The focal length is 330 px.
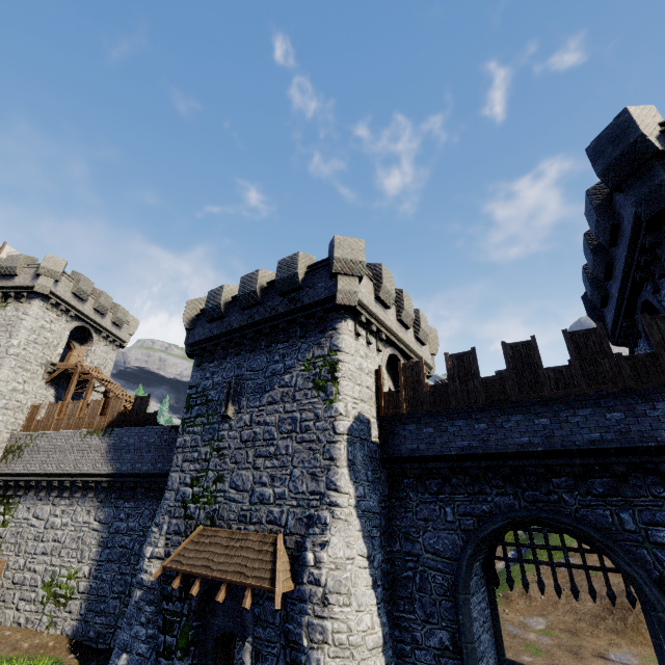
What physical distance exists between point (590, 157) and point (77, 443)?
1142 inches

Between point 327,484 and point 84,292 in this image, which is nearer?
point 327,484

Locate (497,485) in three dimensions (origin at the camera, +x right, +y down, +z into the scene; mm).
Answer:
(5565, 5178, 11234)

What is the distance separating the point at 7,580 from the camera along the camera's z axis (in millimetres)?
18812

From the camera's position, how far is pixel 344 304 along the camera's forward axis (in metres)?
13.4

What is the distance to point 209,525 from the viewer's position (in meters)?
13.2

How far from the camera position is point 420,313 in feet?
63.9

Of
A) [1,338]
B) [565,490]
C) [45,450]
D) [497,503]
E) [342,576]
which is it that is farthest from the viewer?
[1,338]

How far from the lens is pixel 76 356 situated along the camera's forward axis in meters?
29.7

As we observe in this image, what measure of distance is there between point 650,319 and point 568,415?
374 centimetres

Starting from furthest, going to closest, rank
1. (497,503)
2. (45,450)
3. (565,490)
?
1. (45,450)
2. (497,503)
3. (565,490)

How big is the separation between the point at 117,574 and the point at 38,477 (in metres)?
9.05

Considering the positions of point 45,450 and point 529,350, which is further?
point 45,450

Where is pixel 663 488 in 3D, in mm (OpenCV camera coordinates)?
(9074, 4288, 9117)

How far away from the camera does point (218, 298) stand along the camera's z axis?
1741cm

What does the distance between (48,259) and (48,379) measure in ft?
30.7

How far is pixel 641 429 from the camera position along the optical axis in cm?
945

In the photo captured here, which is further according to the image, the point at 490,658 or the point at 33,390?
the point at 33,390

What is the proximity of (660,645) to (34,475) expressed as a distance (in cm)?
3088

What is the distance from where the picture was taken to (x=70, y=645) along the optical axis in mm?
15844

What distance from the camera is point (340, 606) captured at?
30.4ft

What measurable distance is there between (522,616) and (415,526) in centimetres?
1856

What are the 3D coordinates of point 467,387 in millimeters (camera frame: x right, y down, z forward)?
(4973, 2016, 12289)
